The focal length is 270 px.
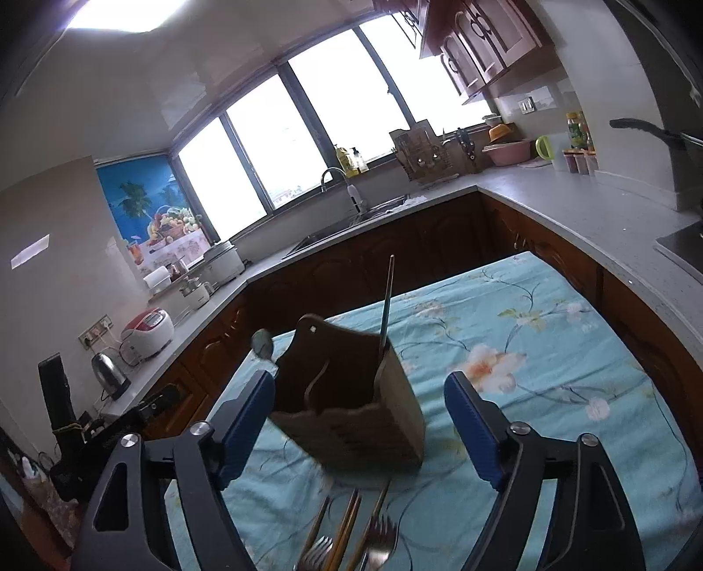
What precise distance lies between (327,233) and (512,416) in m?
1.645

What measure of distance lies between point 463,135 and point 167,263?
229.9 cm

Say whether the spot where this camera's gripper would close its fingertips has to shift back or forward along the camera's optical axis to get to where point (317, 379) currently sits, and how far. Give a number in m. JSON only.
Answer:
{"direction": "forward", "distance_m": 0.129}

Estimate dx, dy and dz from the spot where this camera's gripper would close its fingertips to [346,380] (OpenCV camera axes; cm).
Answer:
(-1.3, 5.0, 15.7)

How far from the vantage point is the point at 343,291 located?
1.532 meters

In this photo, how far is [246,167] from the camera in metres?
1.955

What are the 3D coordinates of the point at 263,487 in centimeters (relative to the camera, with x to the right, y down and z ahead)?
(-13.4, 26.8, 30.4)

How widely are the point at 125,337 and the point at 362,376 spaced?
1472 millimetres

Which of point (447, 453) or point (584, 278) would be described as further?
point (584, 278)

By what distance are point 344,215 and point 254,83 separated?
141.0 centimetres

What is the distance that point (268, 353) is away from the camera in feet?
1.002

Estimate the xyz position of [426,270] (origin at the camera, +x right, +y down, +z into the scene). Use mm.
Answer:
(366, -161, 1388)

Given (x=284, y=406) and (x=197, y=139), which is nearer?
(x=284, y=406)

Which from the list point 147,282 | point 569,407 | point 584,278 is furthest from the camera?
point 147,282

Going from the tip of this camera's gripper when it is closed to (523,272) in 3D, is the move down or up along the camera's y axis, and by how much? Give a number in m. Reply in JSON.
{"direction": "up", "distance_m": 0.092}

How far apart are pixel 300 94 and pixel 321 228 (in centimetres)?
112.6

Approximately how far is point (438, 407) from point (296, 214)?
1936mm

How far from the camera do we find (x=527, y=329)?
1.145 feet

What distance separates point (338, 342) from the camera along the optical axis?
0.902 feet

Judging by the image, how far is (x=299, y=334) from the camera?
285 millimetres

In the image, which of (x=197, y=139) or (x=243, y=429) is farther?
(x=197, y=139)

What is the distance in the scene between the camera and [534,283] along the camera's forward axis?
1.391 ft

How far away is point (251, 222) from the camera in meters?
2.217

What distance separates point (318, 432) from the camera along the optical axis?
263mm

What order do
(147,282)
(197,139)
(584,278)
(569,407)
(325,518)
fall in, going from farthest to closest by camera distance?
(197,139)
(147,282)
(584,278)
(325,518)
(569,407)

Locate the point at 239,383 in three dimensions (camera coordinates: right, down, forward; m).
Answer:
(-0.289, 0.203, 0.599)

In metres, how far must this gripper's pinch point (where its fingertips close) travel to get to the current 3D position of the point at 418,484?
0.205
